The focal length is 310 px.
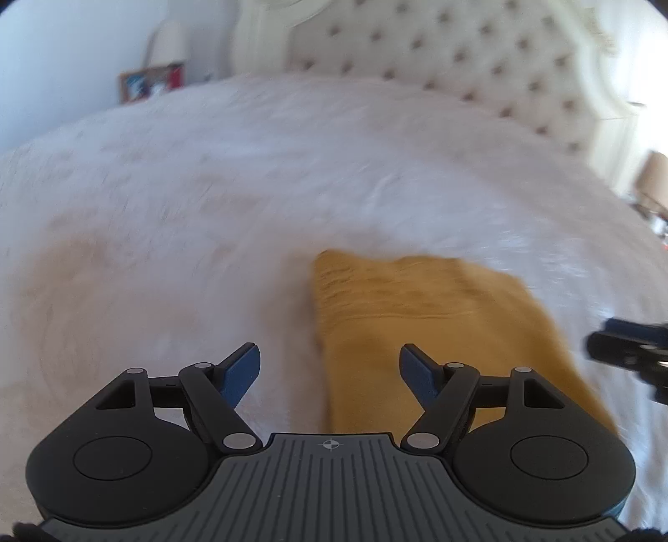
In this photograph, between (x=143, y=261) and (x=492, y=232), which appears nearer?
(x=143, y=261)

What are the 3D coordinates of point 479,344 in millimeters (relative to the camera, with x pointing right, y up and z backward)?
(98, -43, -188)

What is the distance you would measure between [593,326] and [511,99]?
1029 mm

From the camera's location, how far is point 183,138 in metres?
0.461

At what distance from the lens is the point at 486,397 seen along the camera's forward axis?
8.5 cm

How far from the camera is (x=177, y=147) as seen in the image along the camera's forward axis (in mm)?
425

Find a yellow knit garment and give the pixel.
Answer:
(421, 317)

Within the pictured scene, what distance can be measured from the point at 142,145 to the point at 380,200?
1.336 feet

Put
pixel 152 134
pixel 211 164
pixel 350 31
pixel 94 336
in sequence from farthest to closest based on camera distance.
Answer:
pixel 350 31 > pixel 152 134 > pixel 211 164 > pixel 94 336

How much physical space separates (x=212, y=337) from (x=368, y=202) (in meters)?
0.259

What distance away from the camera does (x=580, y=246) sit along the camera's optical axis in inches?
16.60

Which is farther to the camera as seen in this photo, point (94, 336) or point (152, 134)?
point (152, 134)

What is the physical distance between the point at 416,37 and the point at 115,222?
1169 millimetres

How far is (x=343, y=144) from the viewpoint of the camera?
21.76 inches

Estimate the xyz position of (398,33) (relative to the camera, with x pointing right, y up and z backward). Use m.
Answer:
(0.248, 0.925, -0.874)

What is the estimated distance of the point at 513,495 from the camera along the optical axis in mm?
40

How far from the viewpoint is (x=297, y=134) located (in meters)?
0.560

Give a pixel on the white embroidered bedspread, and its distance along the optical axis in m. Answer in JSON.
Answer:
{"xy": [209, 200], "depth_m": 0.316}

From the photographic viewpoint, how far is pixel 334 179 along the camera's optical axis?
16.36 inches
